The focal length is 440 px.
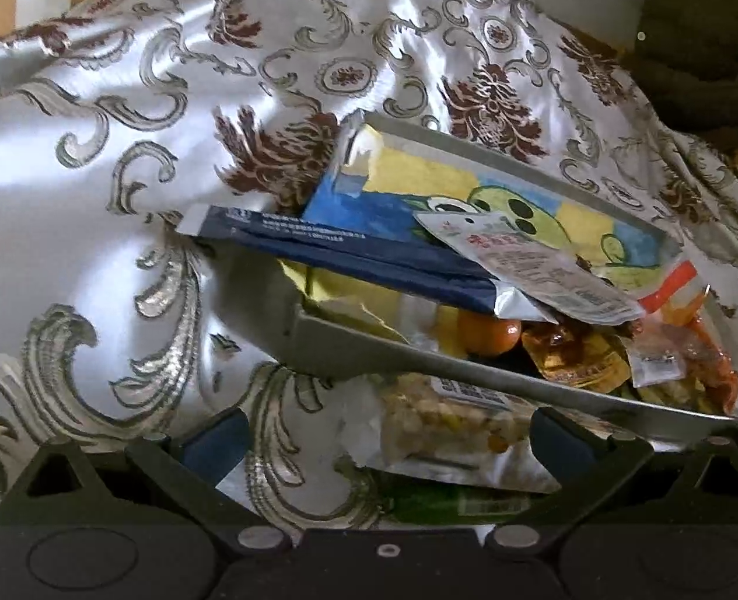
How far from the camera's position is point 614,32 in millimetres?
908

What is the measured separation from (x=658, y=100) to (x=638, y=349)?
768 millimetres

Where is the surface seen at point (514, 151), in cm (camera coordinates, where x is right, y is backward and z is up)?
(17.9, -49.8, 18.5)

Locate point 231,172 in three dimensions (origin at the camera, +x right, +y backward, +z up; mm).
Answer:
(-87, -257, 80)

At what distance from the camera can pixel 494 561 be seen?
2.06 inches

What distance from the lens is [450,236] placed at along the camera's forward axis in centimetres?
29.6

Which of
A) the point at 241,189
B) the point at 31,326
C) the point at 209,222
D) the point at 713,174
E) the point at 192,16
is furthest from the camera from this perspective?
the point at 713,174

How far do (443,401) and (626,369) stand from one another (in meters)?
0.140

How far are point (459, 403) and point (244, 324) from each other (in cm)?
9.4

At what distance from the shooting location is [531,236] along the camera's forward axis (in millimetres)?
348

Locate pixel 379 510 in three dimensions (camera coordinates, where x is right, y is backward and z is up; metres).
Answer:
(0.003, -0.157, -0.082)

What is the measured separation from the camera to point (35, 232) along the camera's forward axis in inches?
4.96

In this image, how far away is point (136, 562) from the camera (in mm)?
48

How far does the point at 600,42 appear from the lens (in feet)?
2.939

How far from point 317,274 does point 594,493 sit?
0.450 feet

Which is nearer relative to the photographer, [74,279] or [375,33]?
[74,279]

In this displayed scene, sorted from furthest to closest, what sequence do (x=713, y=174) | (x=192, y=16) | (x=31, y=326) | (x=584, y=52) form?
(x=584, y=52) > (x=713, y=174) > (x=192, y=16) > (x=31, y=326)

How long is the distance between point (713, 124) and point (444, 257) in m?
0.820

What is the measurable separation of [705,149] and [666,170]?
0.113 metres

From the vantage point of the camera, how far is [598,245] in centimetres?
37.7

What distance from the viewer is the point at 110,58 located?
0.199 metres

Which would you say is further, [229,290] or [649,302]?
[649,302]
